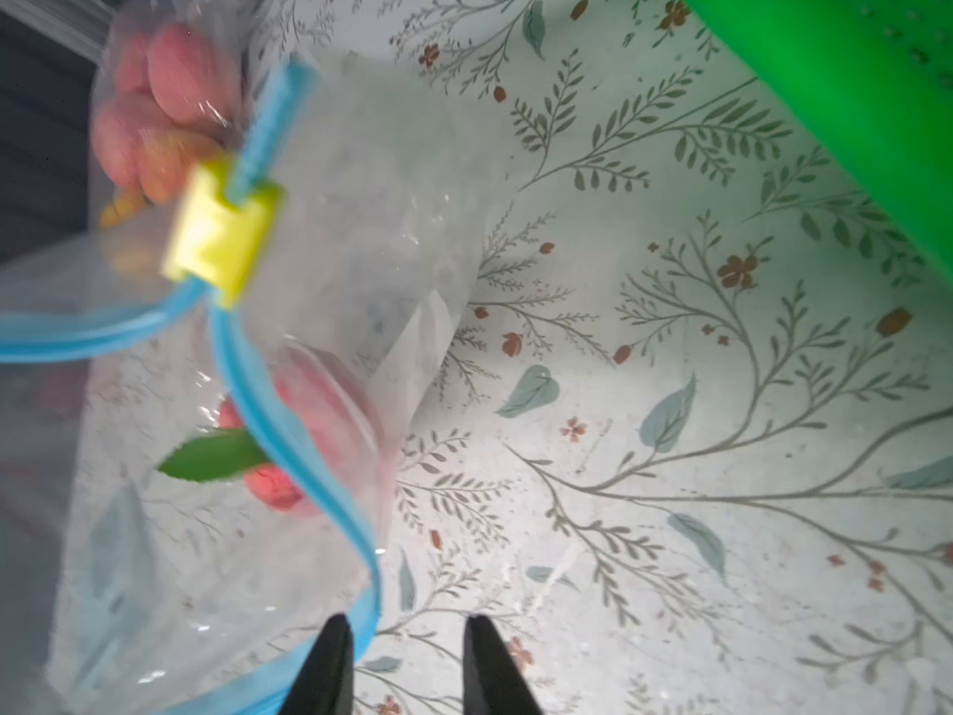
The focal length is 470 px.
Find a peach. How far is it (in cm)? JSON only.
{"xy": [192, 70], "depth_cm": 36.3}
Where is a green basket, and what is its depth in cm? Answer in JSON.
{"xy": [937, 65], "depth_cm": 15.4}
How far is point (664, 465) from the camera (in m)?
0.192
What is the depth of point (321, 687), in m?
0.073
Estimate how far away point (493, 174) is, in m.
0.254
